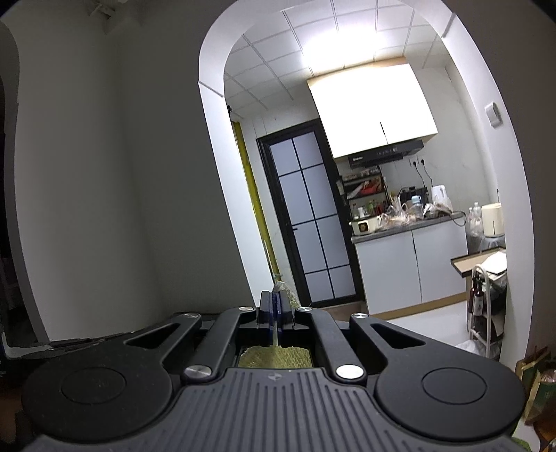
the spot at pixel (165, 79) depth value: 92.9 cm.
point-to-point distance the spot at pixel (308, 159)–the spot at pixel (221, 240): 182.4 cm.
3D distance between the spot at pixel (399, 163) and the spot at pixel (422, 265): 98.7 cm.
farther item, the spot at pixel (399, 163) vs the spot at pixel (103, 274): The spot at pixel (399, 163).
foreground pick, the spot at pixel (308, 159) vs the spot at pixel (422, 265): The spot at pixel (422, 265).
